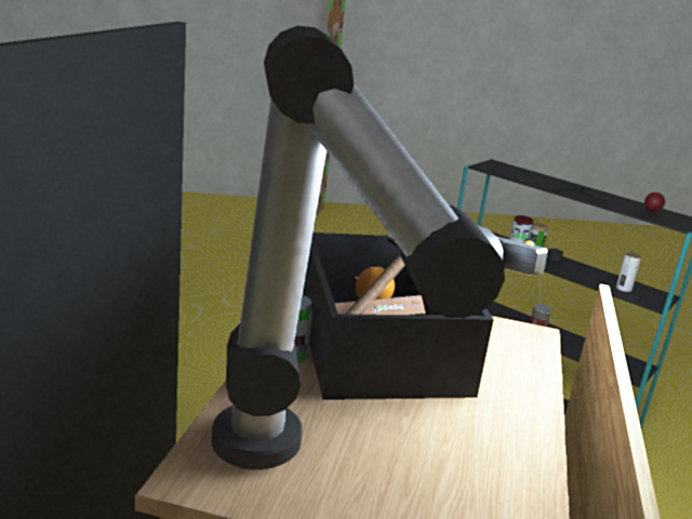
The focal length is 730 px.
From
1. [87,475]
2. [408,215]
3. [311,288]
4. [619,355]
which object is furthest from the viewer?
[87,475]

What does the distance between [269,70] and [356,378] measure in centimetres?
62.2

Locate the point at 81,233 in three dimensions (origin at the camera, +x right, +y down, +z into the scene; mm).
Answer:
(-501, -50, 1414)

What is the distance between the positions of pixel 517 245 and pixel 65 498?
3.648ft

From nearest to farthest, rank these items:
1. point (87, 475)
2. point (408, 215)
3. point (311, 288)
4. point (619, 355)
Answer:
1. point (408, 215)
2. point (619, 355)
3. point (311, 288)
4. point (87, 475)

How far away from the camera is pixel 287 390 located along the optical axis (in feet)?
3.600

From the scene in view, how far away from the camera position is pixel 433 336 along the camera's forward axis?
51.74 inches

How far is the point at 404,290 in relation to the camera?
1.711m

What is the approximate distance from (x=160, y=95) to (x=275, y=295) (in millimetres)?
756

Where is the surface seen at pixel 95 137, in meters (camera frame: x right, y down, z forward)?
(-0.469, -0.228, 1.397)

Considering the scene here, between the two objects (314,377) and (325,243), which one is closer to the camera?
(314,377)

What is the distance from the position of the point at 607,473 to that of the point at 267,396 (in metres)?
0.581

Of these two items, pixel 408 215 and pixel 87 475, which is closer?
pixel 408 215

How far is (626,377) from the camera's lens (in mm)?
1260

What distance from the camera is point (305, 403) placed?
1313mm

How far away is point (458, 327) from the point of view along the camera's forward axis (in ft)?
4.315

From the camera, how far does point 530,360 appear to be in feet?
5.062

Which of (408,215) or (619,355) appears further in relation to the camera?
(619,355)

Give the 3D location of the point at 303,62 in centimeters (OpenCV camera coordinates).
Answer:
(-5.3, -24.4, 90.8)

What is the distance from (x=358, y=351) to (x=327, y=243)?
1.281ft

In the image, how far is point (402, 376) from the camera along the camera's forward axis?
1338 mm

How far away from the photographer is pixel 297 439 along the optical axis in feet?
3.822

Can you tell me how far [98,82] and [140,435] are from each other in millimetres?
907
